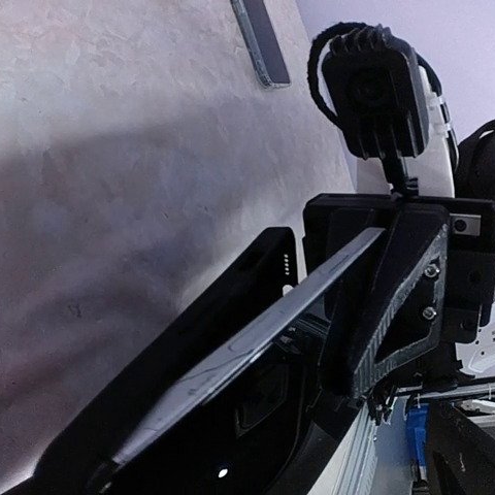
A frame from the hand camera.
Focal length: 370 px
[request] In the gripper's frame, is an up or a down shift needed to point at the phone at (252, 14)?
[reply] up
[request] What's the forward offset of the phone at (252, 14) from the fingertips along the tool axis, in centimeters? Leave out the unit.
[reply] 32
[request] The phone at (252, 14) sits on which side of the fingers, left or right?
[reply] left
